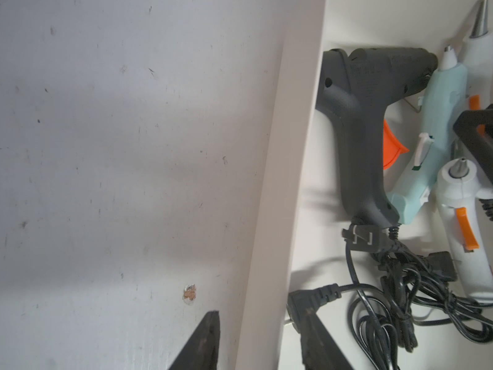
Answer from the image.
**Question:** How much more must the gripper move forward for its fingers to be level with the pale blue gun near (442, 105)?
**Answer:** 12.9 cm

**Question:** wrist camera vertical offset from the tool axis to the pale blue gun near (442, 105)
**Answer:** up 6.9 cm

**Question:** How far apart sideways are the gripper tips and the pale blue gun near (442, 105), and in what direction?
**Answer:** right 17.6 cm

